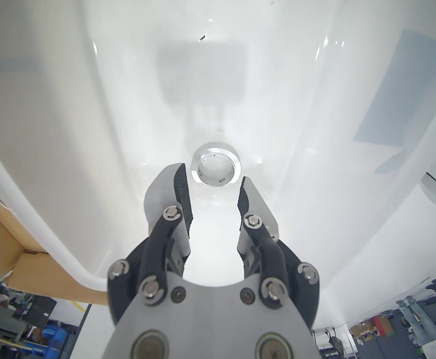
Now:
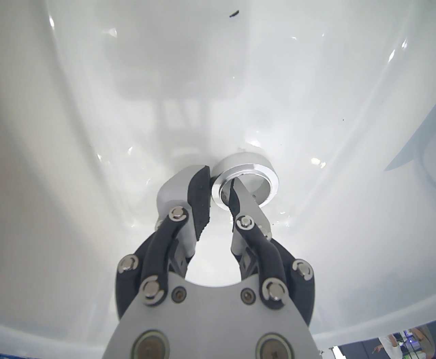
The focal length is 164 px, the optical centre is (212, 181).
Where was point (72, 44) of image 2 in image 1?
[111, 63]
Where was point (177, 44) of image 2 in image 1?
[171, 61]
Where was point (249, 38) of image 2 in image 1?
[214, 54]
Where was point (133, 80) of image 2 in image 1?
[146, 83]
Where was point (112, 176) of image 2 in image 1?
[131, 152]
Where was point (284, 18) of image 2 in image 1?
[234, 39]
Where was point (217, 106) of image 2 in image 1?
[199, 98]
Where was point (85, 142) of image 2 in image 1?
[115, 126]
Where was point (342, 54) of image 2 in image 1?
[279, 56]
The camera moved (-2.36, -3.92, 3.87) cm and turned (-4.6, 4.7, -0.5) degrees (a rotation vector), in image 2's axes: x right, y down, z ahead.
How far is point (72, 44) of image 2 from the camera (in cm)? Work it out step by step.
Same point in image 1: (111, 63)
Lens distortion: too large to triangulate
Depth ~ 6.6 cm
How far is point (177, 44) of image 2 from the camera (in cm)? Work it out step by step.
Same point in image 1: (171, 61)
Lens distortion: too large to triangulate
Depth ~ 6.9 cm
